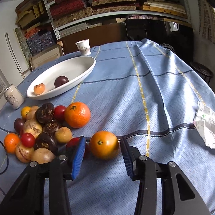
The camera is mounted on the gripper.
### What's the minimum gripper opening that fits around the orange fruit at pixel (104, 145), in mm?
34 mm

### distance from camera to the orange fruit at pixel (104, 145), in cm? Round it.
11 cm

